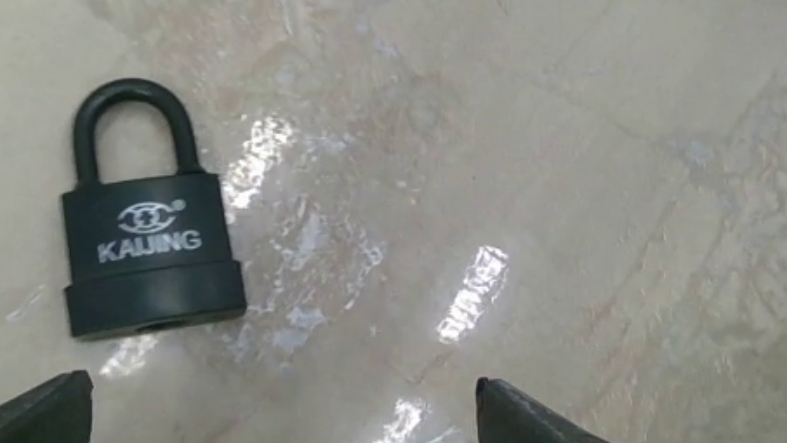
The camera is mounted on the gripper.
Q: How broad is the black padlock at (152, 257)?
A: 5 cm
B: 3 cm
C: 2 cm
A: A
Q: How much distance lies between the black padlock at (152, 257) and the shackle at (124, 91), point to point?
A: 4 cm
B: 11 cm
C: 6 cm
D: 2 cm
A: C
